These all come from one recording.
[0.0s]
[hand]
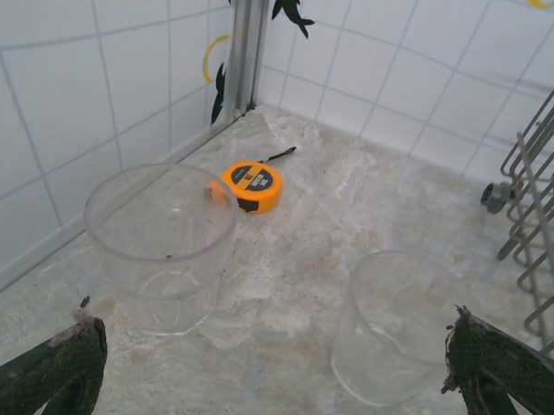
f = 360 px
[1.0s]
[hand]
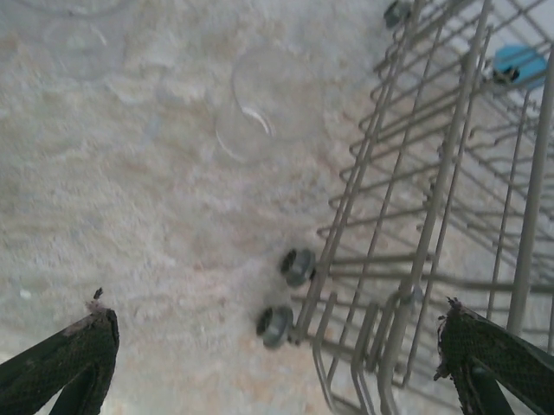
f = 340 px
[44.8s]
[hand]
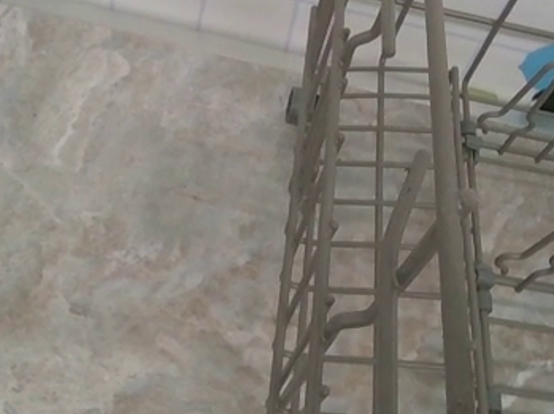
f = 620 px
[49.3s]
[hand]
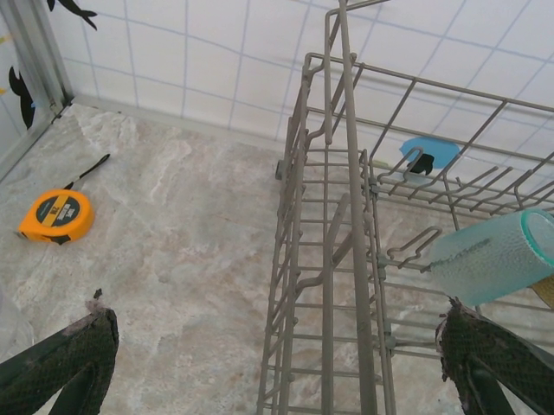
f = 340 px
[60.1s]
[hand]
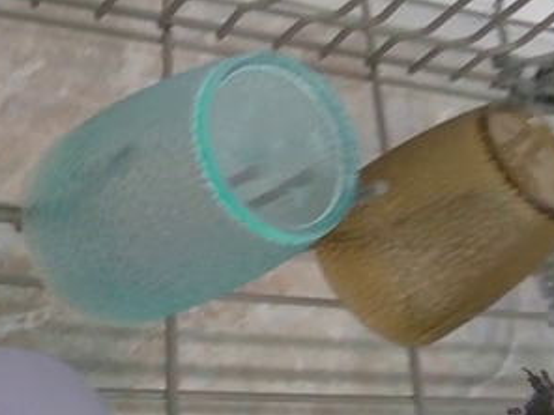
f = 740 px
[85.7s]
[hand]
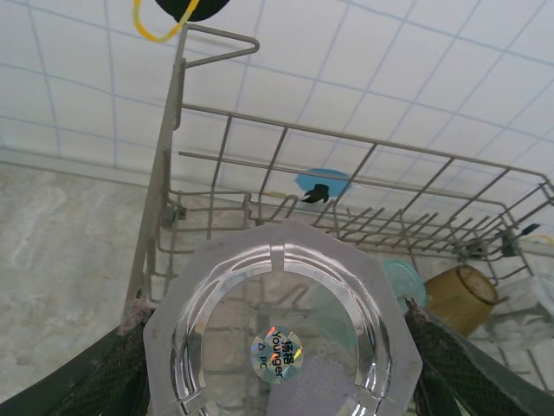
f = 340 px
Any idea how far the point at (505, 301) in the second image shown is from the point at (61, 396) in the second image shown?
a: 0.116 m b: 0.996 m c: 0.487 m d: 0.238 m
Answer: c
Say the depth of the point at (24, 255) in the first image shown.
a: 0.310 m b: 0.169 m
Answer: a
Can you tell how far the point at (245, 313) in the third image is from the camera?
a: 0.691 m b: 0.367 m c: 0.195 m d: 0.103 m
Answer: b
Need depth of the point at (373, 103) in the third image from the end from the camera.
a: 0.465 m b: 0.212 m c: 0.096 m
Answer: a
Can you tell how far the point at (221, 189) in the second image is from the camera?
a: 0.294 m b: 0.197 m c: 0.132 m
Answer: a
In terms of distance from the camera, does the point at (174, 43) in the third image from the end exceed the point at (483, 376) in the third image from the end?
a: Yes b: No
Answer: a
